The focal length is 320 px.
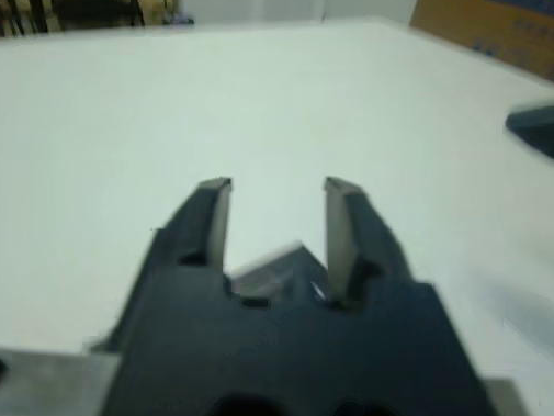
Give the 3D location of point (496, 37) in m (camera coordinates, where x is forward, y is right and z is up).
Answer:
(1.140, 0.773, 0.600)

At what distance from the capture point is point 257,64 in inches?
20.08

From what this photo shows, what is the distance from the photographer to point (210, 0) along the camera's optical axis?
2.278 metres

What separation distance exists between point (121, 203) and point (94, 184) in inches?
1.35

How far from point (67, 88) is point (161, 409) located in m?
0.448

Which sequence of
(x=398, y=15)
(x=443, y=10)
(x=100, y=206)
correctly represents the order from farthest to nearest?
(x=398, y=15) > (x=443, y=10) > (x=100, y=206)

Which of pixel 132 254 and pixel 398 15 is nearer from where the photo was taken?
pixel 132 254

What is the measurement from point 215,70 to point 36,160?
278 mm

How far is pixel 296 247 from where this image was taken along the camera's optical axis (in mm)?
231

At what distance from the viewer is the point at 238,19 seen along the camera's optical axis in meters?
2.400

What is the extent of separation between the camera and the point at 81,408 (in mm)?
46

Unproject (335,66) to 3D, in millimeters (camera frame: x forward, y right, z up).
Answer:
(536, 95, 232)

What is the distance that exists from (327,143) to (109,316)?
26.1 cm

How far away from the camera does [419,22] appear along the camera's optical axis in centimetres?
139.6

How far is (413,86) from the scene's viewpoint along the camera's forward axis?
50.6 cm

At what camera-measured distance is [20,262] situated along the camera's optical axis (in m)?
0.198

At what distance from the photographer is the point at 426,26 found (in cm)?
137.2

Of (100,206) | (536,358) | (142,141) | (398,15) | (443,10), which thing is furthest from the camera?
(398,15)

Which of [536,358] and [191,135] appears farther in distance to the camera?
[191,135]

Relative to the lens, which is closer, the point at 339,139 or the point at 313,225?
the point at 313,225

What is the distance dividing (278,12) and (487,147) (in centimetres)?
250.2

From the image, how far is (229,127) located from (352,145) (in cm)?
13.4

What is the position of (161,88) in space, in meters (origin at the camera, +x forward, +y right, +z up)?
(0.410, -0.145, 0.150)
